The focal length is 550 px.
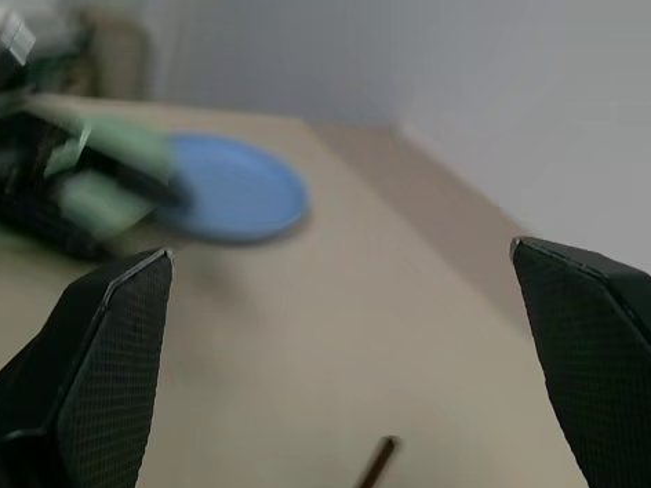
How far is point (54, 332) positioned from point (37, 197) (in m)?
0.290

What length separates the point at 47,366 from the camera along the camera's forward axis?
6.2 cm

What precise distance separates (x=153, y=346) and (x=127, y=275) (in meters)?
0.016

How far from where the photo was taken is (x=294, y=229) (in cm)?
55.9

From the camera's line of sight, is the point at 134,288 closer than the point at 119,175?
Yes

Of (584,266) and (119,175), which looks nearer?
(584,266)

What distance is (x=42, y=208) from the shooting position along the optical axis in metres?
0.318

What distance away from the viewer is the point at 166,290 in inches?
3.89

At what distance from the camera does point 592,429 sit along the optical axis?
79mm

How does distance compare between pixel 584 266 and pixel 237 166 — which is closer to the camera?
pixel 584 266

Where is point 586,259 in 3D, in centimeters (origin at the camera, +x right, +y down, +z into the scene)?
(3.9, 0.2, 8.4)

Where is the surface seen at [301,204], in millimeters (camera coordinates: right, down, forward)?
(-25, -40, 557)

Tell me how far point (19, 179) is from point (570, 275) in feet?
1.038

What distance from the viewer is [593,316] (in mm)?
78

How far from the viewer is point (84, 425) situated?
6.2 cm

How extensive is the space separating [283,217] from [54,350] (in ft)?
1.567

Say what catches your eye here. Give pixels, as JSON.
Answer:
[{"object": "blue plate", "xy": [235, 188]}]

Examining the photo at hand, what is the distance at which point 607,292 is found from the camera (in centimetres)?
7.5
